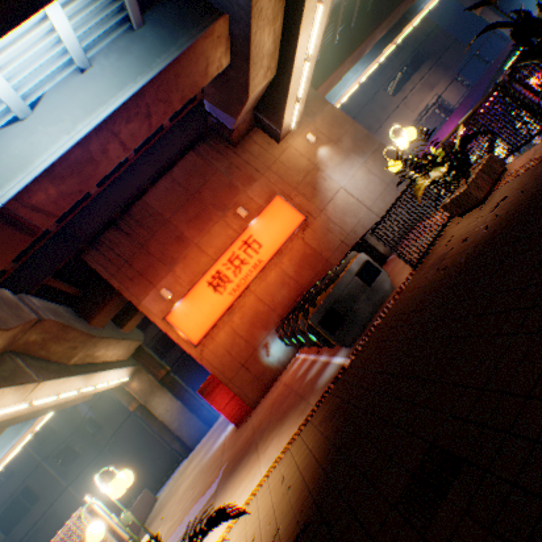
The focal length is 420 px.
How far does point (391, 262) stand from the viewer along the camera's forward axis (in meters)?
12.0

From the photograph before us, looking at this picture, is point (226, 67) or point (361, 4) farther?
point (361, 4)

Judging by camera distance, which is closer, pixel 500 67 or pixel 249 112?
pixel 249 112

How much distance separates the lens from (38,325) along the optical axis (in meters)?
15.6

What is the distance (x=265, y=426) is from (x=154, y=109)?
8.90 metres

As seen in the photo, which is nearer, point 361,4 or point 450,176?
point 450,176

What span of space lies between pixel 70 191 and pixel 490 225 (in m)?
9.76

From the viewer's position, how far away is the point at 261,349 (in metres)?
16.7

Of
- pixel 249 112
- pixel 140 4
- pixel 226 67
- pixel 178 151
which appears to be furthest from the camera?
pixel 178 151

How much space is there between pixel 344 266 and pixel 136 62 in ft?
23.4

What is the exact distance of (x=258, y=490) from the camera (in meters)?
7.77

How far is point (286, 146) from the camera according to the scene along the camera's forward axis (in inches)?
716

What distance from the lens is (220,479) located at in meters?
12.0

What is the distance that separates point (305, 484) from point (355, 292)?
4.35 m

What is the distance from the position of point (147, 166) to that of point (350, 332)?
12410 millimetres

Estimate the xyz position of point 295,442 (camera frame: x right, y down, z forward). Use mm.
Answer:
(454, 2934, 7769)

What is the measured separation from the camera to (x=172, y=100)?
11526 millimetres

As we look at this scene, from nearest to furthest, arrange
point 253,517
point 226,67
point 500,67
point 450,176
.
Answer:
point 253,517 < point 450,176 < point 226,67 < point 500,67

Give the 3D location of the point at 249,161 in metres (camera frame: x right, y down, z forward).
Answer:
(-0.91, -4.84, 17.96)

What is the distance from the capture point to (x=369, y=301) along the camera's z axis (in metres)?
9.25

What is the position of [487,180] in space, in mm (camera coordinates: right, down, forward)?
(4076, -1703, 7540)

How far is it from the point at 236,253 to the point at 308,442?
1076cm

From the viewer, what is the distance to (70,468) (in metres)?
39.0
